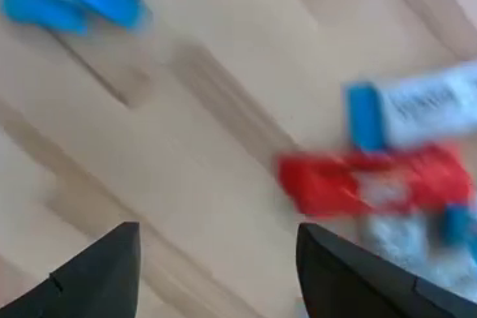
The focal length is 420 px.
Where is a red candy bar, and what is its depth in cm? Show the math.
Position in the image: (357, 184)
Edge pixels: (283, 187), (469, 175)
Size in the image = sqrt((469 - 283)^2 + (187 - 175)^2) = 186 px
Physical size ≈ 8.7 cm
Depth = focal length * physical size / size in the image = 420 * 8.7 / 186 = 19.6 cm
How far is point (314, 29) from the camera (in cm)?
19.1
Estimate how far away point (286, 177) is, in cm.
20.0
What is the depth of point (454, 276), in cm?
20.2
